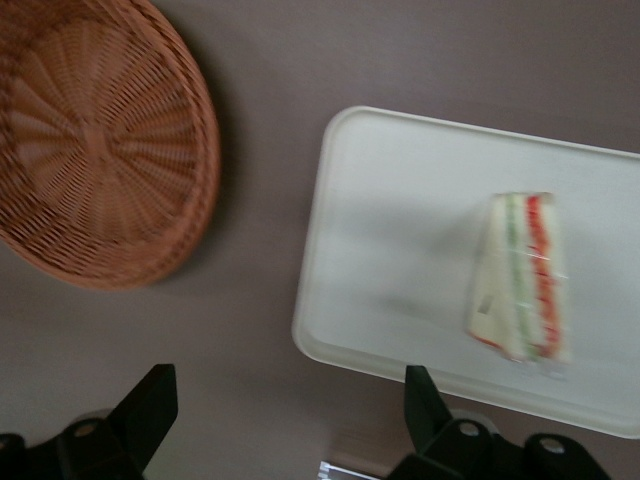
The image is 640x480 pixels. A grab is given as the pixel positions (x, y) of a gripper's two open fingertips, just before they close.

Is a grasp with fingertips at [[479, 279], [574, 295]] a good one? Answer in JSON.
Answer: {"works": true}

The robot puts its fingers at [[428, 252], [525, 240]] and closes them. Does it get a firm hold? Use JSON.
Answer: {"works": false, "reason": "finger_hits_object"}

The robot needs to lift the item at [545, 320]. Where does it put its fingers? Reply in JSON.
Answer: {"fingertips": [[474, 303], [580, 282]]}

